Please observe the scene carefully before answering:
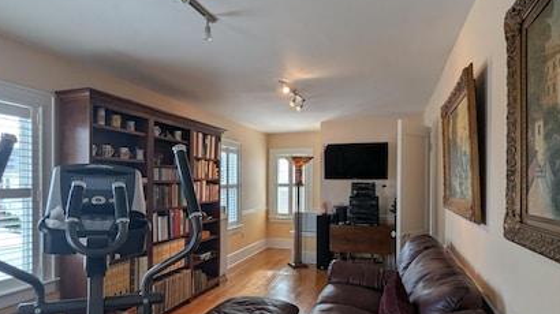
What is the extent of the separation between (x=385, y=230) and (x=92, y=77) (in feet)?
13.9

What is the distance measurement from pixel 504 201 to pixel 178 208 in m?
3.17

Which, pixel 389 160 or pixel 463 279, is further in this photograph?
pixel 389 160

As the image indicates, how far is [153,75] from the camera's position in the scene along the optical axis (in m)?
3.39

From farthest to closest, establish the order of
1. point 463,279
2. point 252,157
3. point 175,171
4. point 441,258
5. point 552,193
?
point 252,157 > point 175,171 > point 441,258 > point 463,279 > point 552,193

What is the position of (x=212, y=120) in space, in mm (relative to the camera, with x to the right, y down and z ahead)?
(-1016, -519, 5315)

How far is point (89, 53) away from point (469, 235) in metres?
3.01

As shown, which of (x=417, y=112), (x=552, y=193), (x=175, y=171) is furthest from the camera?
(x=417, y=112)

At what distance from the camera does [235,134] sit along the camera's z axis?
6.01 m

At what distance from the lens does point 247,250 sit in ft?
21.0

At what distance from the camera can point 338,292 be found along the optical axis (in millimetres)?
3010

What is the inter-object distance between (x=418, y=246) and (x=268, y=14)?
2164 millimetres

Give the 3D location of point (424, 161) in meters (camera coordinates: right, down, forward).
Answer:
(1.55, 0.07, 4.15)

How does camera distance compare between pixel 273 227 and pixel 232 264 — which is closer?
pixel 232 264

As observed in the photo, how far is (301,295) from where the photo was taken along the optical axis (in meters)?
4.44

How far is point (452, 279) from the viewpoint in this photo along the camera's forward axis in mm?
1914

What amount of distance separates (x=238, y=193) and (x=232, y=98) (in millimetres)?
2170

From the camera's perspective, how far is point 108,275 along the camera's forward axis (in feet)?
9.31

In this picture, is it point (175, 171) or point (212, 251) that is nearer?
point (175, 171)

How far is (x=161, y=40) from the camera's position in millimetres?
2580

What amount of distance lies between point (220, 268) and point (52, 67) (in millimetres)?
3167

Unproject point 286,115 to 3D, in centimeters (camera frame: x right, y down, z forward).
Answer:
(6, -60, 545)

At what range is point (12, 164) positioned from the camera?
243 cm
